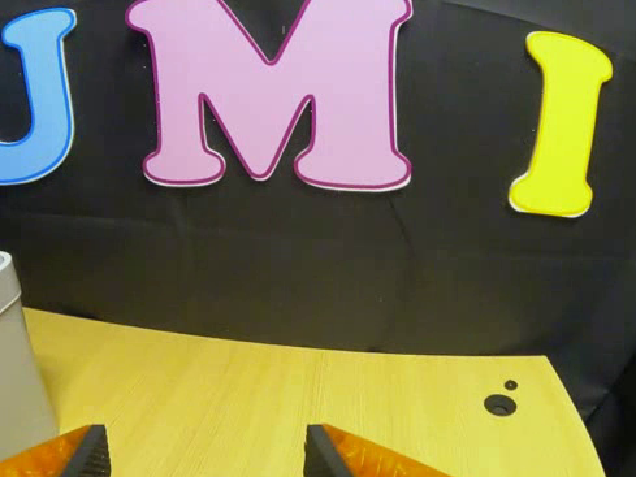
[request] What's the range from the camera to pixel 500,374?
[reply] Approximately 64.5 cm.
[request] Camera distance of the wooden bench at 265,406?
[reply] Roughly 54.6 cm from the viewpoint.
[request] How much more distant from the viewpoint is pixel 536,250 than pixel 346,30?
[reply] Pixel 536,250 is farther by 13.7 cm.
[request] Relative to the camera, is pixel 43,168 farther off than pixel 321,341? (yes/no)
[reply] No
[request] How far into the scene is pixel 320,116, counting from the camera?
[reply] Close to 48.0 cm.
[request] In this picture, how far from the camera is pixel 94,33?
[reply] About 42.1 cm.
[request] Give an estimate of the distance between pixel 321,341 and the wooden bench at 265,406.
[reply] Looks like 16.6 cm.
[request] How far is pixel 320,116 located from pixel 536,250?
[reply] 38.0 cm or so.
